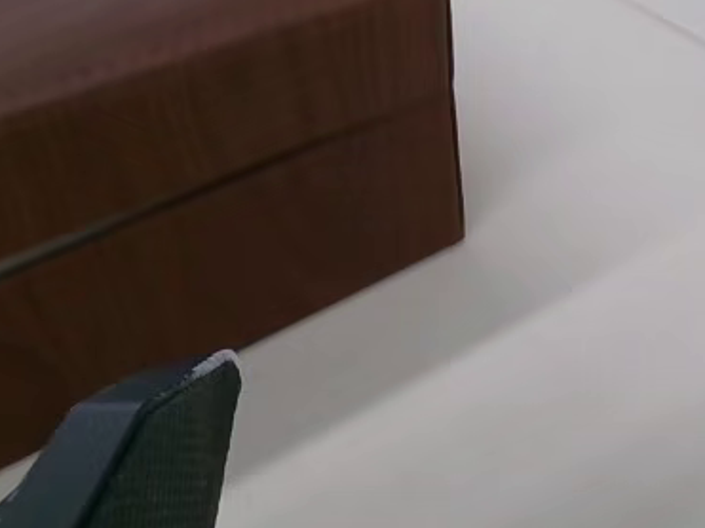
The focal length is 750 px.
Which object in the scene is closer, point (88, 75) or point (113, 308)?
point (88, 75)

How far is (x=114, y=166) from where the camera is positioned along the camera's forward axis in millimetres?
155

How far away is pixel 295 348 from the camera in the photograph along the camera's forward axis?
7.69 inches

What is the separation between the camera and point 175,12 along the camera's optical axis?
6.28 inches

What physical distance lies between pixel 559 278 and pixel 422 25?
0.074 metres

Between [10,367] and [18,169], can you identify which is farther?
[10,367]

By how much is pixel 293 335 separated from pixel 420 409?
0.043m

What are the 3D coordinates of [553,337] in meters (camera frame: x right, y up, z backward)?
(0.051, -0.019, -0.182)

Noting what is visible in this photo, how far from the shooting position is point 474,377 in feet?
0.585

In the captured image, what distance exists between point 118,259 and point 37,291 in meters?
0.017

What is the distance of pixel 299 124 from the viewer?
0.552 feet

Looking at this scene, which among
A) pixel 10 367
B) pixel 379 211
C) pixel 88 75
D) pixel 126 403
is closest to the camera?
pixel 126 403

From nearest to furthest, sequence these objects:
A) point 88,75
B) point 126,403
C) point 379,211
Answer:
point 126,403, point 88,75, point 379,211

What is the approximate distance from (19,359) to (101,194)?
43mm

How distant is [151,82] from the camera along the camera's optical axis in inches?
5.89

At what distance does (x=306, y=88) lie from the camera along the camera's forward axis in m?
0.165

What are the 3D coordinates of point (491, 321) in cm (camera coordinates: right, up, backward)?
(3.6, -1.5, -19.0)

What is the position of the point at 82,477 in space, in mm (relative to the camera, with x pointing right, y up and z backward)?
(-23, -19, -66)

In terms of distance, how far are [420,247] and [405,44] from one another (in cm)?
5.9

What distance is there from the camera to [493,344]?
18.4cm

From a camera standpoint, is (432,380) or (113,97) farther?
(432,380)

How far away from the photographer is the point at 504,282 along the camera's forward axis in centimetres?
19.8
